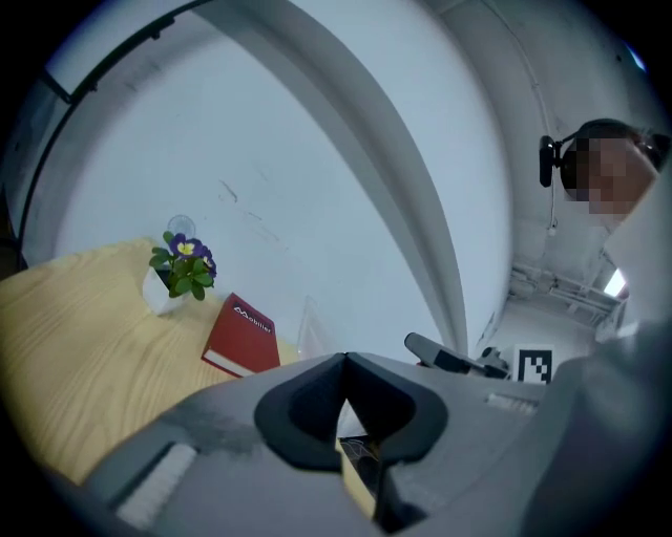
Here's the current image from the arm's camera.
The camera depth at the spot at (x=426, y=197) is 51.2 cm.
The camera depth at the spot at (x=261, y=359) is 29.8 cm.
The camera depth at the spot at (x=369, y=318) is 68.6 cm.
The camera depth at the spot at (x=258, y=135) is 33.6 cm.
